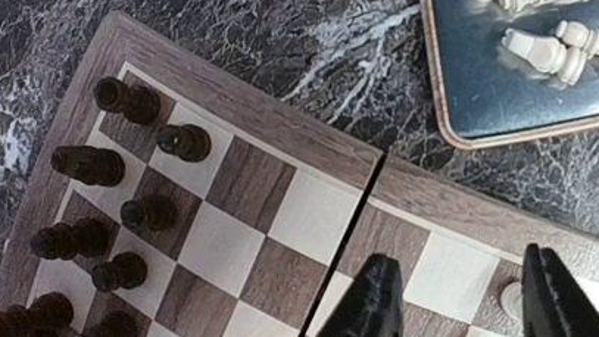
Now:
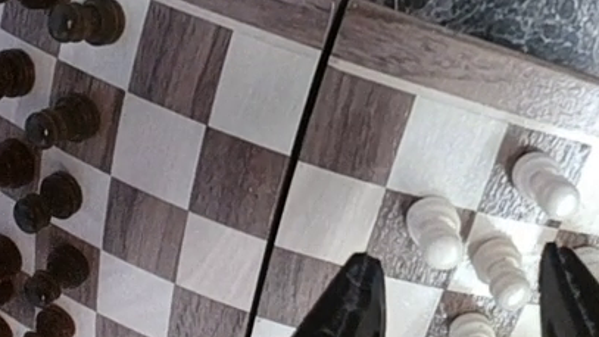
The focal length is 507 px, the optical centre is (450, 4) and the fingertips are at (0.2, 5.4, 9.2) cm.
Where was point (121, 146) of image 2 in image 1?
[191, 241]
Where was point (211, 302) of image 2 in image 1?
out of view
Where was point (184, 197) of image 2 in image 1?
[237, 288]
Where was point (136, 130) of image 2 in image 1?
[206, 230]
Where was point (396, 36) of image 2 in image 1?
[420, 186]
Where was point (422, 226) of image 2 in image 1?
[426, 333]
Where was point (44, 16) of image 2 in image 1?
[142, 131]
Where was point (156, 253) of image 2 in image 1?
[203, 329]
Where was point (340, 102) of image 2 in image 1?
[373, 230]
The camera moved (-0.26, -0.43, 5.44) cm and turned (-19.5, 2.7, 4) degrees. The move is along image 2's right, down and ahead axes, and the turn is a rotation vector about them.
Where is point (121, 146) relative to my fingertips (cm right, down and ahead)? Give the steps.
Same point in image 1: (191, 241)
Lens distortion: too large to triangulate
Estimated depth ≈ 13.5 cm
Right of the camera ≈ -10.6 cm
Down from the camera ≈ 4.6 cm
Offset = (right, down, depth) - fingertips = (-10.6, 4.6, 13.5) - (0.2, 5.4, 9.2) = (-10.8, -0.8, 4.3) cm
Would the fingertips close on that exact spot? no
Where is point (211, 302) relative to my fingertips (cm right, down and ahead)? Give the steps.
Same point in image 1: out of view, so can't triangulate
Estimated depth ≈ 13.8 cm
Right of the camera ≈ -8.1 cm
Down from the camera ≈ 10.1 cm
Offset = (right, down, depth) - fingertips = (-8.1, 10.1, 13.8) - (0.2, 5.4, 9.2) = (-8.3, 4.7, 4.6) cm
Would the fingertips close on that exact spot? no
